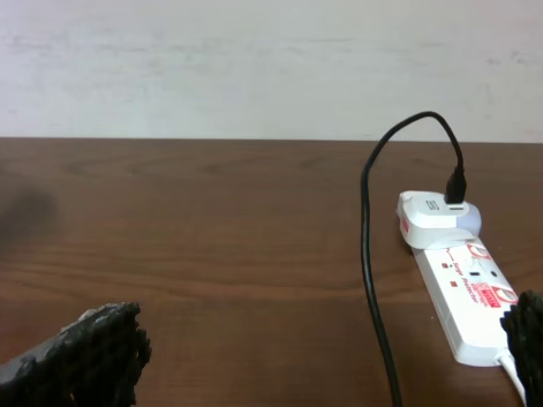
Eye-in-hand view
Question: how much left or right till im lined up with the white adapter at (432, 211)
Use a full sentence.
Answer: Laterally, the white adapter at (432, 211) lies away from the gripper tips by 0.106 meters to the right.

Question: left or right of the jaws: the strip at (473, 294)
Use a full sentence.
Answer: For alignment with the strip at (473, 294), the direction of travel is right.

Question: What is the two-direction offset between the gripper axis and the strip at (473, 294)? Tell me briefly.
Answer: It's 0.125 meters to the right and 0.121 meters down.

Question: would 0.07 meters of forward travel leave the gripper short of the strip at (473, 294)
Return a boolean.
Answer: True

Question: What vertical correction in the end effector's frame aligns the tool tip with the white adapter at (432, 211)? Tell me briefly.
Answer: It's 0.080 meters down in the gripper's frame.

